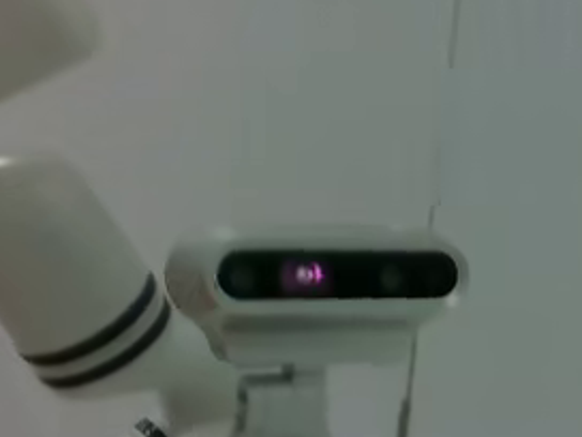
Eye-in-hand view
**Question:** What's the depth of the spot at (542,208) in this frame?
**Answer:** ~28.7 in

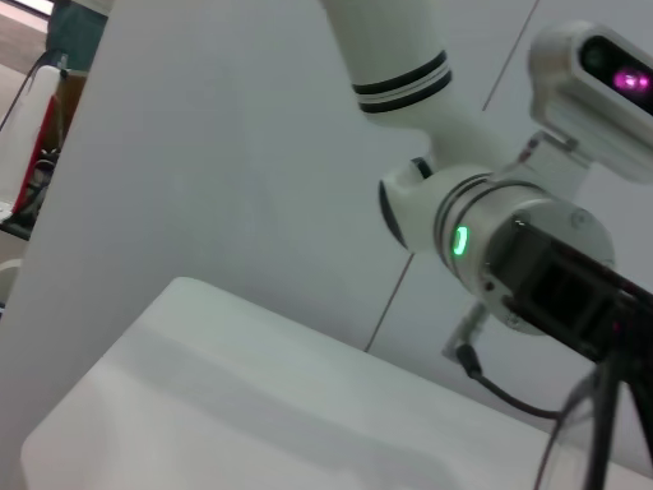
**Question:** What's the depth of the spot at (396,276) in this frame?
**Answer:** ~30.3 in

